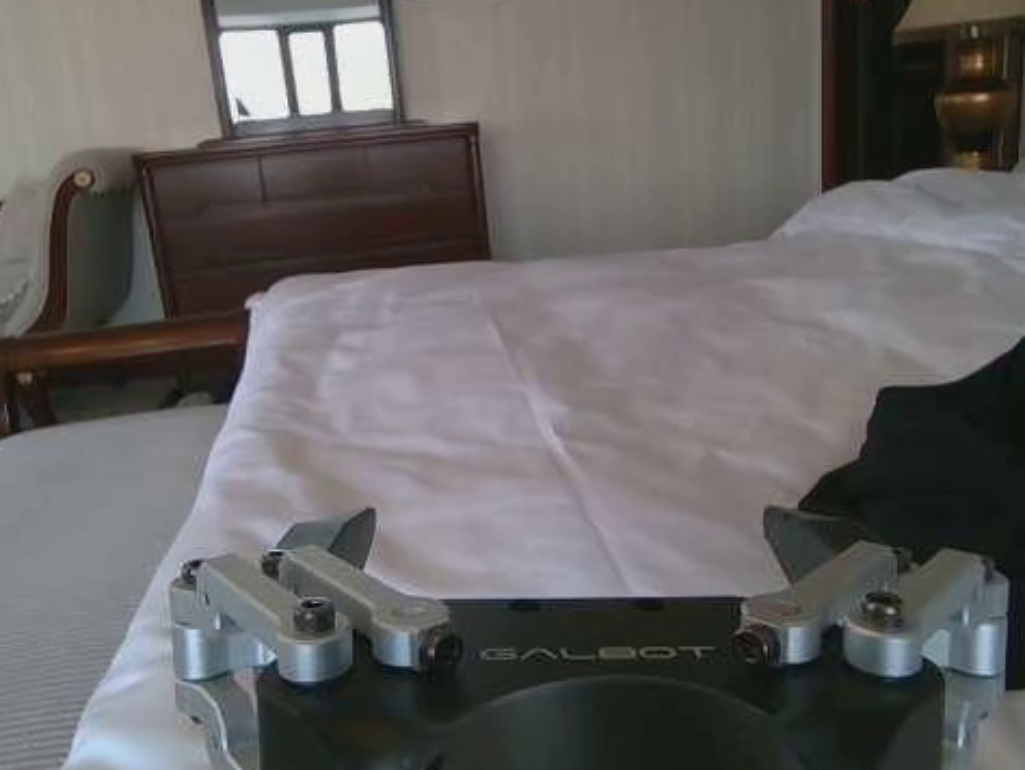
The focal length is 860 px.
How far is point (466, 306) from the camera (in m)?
1.187
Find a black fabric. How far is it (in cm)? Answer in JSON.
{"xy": [976, 463], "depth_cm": 48.0}
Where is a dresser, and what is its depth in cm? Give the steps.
Pixel: (249, 215)
Edge pixels: (153, 237), (481, 183)
Apparent size = sqrt((481 - 153)^2 + (237 - 183)^2) = 332 px
Real size: about 112.2 cm
Depth = focal length * real size / apparent size = 860 * 112.2 / 332 = 290.6 cm
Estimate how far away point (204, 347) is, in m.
1.508
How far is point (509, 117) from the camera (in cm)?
344.4
